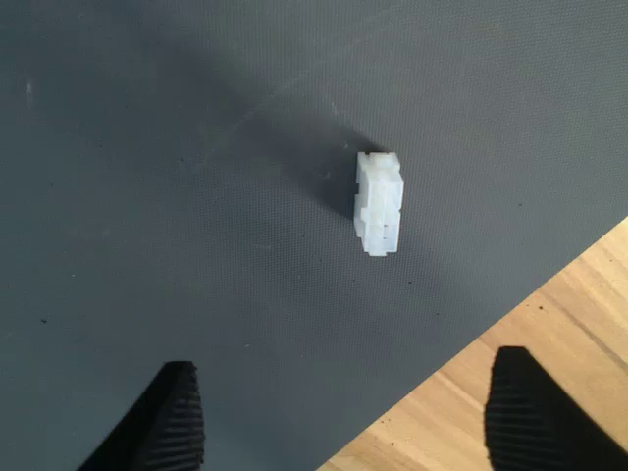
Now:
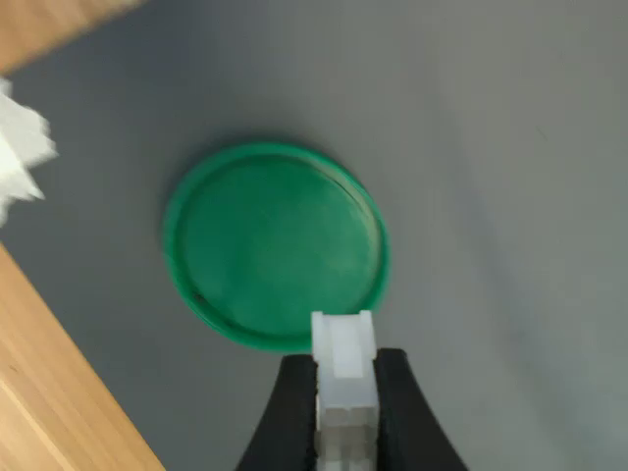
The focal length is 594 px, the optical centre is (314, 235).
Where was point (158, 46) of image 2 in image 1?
out of view
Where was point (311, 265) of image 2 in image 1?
out of view
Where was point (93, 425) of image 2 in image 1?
out of view
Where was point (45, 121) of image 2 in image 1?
out of view
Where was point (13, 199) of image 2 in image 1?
out of view
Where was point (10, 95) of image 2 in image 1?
out of view
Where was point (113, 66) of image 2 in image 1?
out of view
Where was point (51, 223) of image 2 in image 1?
out of view
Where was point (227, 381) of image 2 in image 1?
out of view
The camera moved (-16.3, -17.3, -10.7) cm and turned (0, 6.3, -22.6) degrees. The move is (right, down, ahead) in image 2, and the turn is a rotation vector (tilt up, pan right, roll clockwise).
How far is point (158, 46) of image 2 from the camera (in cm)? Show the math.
In image 1: out of view, so can't triangulate
Depth: about 20.4 cm
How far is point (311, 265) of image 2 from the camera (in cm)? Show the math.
In image 1: out of view, so can't triangulate
Depth: about 23.4 cm
